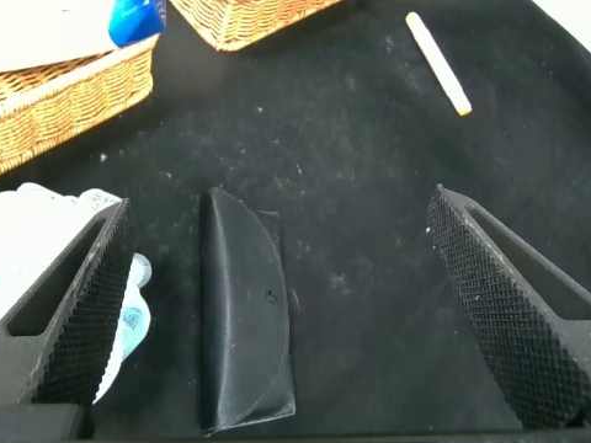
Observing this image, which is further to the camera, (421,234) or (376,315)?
(421,234)

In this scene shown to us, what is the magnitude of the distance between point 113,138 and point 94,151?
2.1 centimetres

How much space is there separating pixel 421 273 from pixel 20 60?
38.8 centimetres

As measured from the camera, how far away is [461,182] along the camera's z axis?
45.7cm

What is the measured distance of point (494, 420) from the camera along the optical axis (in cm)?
35.5

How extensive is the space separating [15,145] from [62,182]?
0.139ft

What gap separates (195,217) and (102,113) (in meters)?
0.121

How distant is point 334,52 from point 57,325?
46.5 cm

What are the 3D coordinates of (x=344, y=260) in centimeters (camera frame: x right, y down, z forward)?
(4.3, 3.5, 36.5)

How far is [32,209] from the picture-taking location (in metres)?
0.213

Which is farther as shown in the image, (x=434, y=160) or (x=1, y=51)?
(x=434, y=160)

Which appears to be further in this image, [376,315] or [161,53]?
[161,53]

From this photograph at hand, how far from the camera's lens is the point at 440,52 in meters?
0.521

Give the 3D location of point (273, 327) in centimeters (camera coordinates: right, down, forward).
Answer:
(-1.6, 7.6, 28.5)

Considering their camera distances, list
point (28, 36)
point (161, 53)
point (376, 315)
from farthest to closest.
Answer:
point (161, 53), point (376, 315), point (28, 36)

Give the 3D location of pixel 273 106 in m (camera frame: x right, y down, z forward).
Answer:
(-0.023, -0.118, 0.408)

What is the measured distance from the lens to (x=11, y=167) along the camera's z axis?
11.36 inches

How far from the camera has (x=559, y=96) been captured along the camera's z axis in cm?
58.7

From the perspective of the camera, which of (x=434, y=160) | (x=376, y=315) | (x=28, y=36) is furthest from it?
(x=434, y=160)

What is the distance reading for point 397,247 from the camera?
1.284 ft

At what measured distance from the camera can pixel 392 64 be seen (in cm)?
49.9

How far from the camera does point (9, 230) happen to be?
0.662 ft

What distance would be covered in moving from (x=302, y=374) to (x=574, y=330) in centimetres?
25.5
